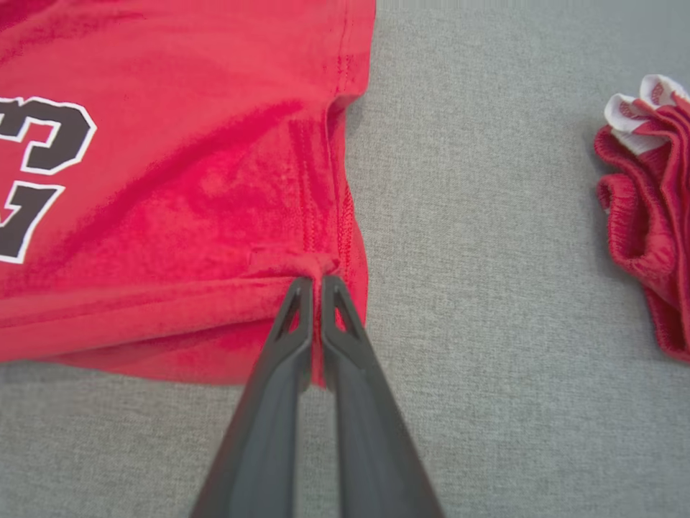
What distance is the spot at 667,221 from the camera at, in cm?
18.9 cm.
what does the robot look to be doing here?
It seems to be gripping the edge of a red garment, probably to fold or move it.
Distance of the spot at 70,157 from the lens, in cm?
16.3 cm.
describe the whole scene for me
A dark two-fingered gripper reaches in from the bottom, its tips at the edge of a red garment with black and white lettering or numbers. The garment lies on a grey fabric-like surface. Another red bundle of folded cloth with some white on it sits at the right edge.
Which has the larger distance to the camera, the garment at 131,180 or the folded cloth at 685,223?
The folded cloth.
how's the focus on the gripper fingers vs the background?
Fingers slightly blurry, background fairly sharp
